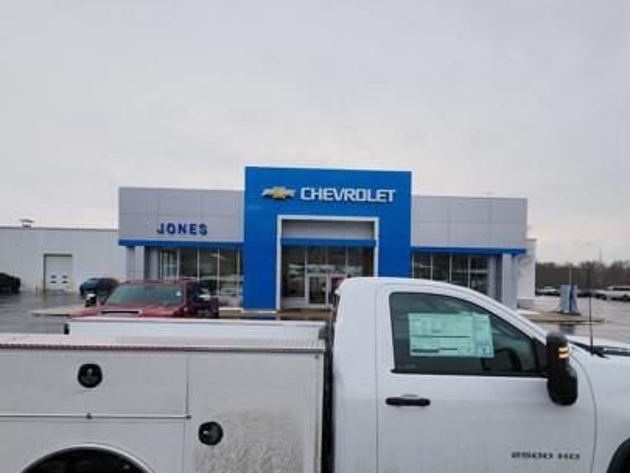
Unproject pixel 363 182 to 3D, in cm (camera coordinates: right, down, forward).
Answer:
(258, -278, 2866)

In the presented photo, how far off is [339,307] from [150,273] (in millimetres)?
29324

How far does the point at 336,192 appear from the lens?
93.8 ft

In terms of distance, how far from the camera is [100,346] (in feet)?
10.6

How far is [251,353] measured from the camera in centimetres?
326

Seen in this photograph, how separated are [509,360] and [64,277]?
59015mm

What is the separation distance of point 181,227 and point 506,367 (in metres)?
28.4

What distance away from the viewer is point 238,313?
2739cm

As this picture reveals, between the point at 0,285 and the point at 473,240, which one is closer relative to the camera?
the point at 473,240

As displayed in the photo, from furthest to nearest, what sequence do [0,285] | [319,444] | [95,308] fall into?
[0,285], [95,308], [319,444]

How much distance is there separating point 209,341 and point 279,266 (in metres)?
25.4

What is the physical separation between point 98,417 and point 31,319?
76.7ft

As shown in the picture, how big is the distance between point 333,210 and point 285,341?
82.3 feet

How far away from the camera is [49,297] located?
45025 mm

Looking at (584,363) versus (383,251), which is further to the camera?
(383,251)

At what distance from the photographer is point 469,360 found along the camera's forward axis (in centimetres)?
345

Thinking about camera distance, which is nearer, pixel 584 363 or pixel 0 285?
pixel 584 363

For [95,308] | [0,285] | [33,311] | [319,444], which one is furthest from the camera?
[0,285]

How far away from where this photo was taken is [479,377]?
3.37 metres

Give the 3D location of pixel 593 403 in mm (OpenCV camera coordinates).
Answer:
(1784, 1070, 3297)

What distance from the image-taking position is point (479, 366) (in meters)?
3.42

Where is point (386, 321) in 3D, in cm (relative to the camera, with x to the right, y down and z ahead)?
(48, 57, 354)

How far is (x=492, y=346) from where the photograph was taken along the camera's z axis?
3.48 m
